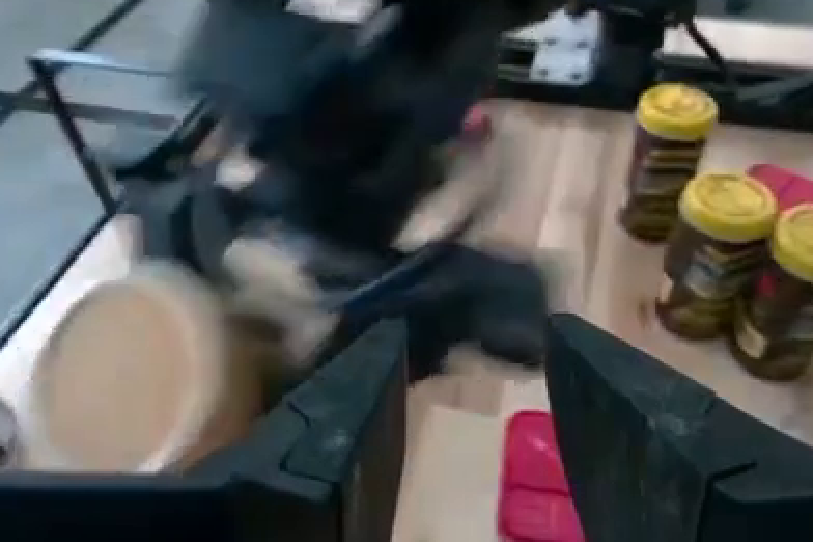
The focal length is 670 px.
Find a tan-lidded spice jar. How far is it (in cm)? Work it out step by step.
Pixel: (726, 204)
Opposite edges: (668, 243), (758, 267)
Span in pixels = sqrt((758 - 668)**2 + (267 - 243)**2) = 93 px
Actual span ~ 5.2 cm
Distance from the camera = focal length * actual span / span in pixels = 670 * 5.2 / 93 = 37.5 cm
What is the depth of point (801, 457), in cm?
6.0
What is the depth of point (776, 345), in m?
0.390
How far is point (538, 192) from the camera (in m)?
0.542
